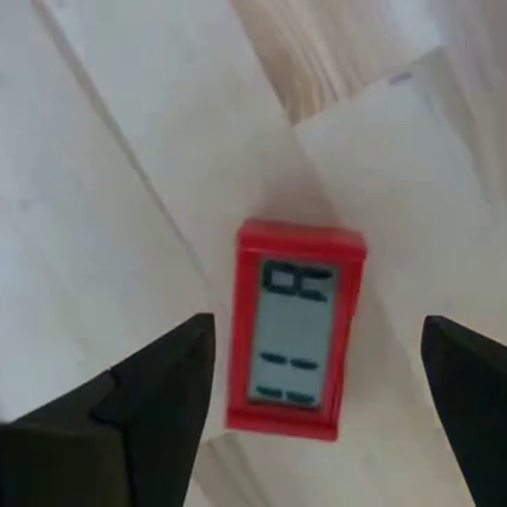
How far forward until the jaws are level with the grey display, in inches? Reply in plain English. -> Counting only the direction the gripper points, the grey display is ahead of the jaw tips by 0.7 inches.
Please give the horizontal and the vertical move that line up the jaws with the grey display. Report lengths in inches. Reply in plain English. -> Centering the claw on the grey display means moving it 0.2 inches to the left and 0.6 inches down.
